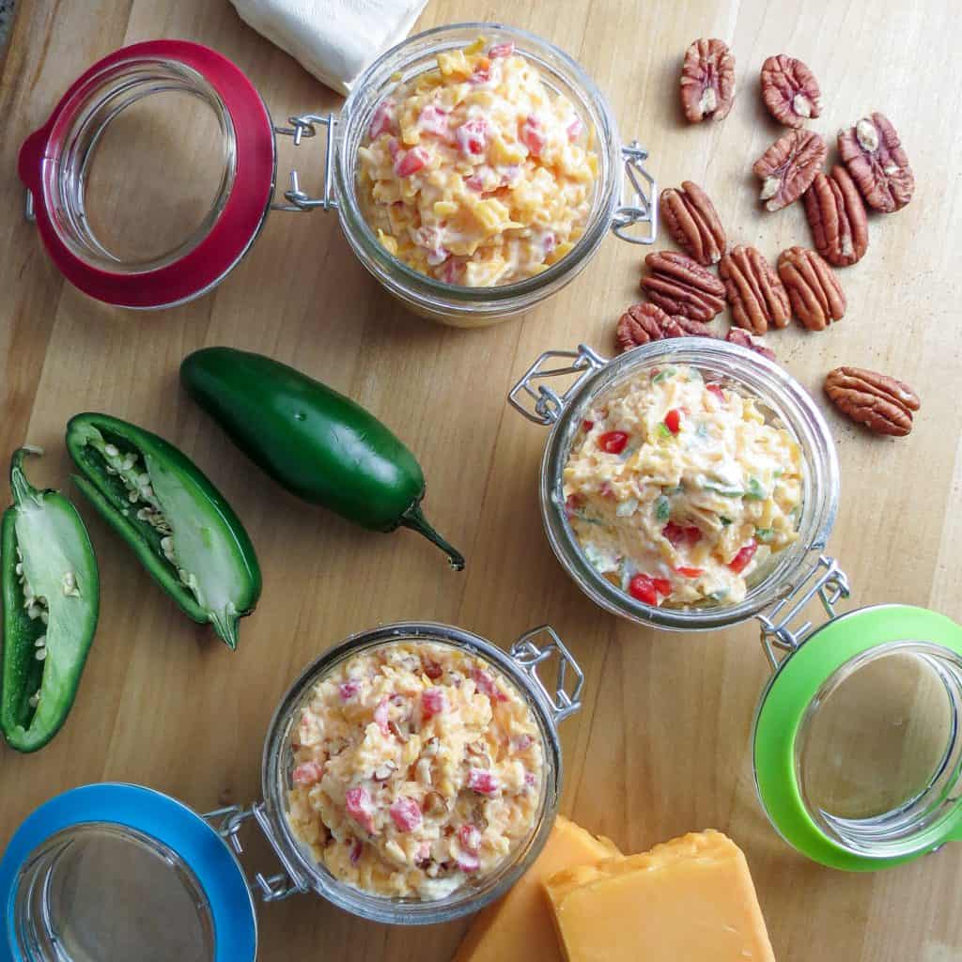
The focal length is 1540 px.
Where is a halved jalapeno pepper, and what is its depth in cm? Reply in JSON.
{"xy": [168, 518], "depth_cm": 47.6}
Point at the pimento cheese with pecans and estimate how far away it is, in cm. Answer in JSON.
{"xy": [414, 770], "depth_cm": 42.7}
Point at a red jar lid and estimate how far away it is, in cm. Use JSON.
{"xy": [225, 222], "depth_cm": 46.0}
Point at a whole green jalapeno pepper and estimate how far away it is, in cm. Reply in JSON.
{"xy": [312, 440], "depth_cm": 46.0}
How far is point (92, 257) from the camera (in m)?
0.468
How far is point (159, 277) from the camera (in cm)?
46.3
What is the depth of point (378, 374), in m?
0.486
